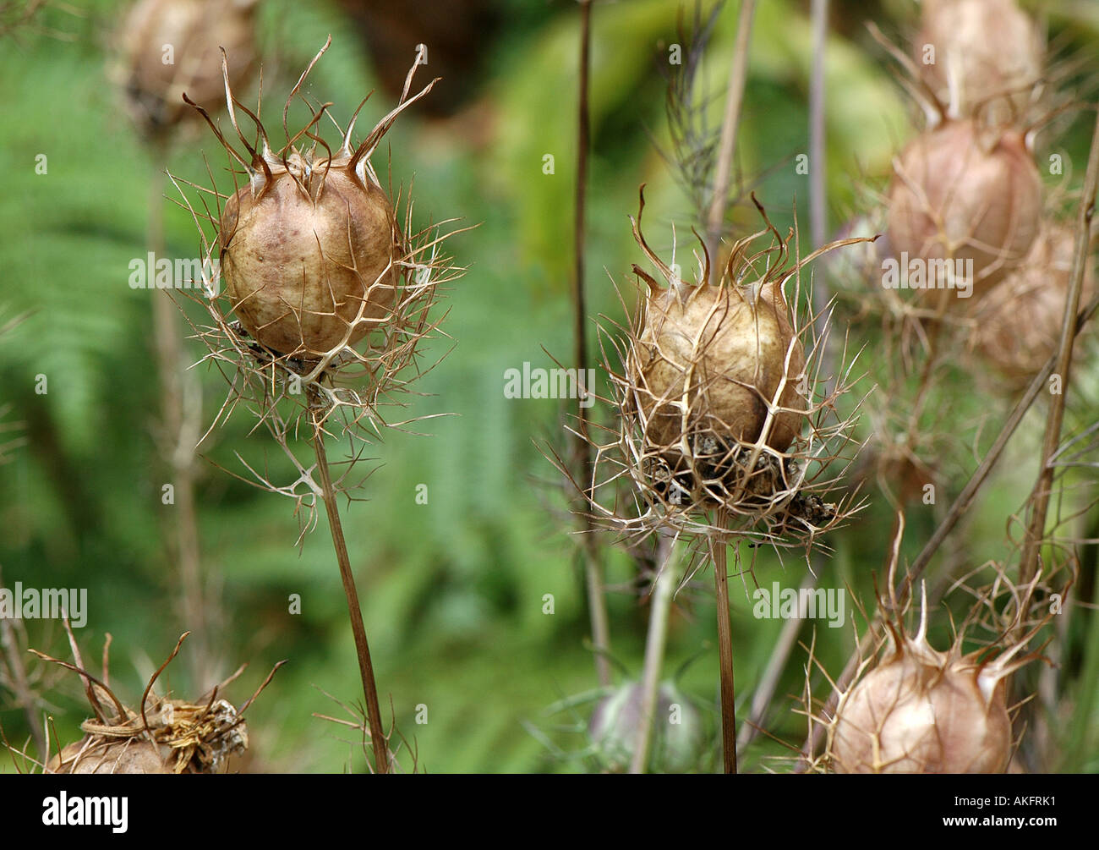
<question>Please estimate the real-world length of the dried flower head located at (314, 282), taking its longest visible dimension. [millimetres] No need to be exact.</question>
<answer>58</answer>
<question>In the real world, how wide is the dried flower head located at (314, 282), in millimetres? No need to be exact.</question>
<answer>32</answer>
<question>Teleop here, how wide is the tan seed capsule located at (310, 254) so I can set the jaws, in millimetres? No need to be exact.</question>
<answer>21</answer>
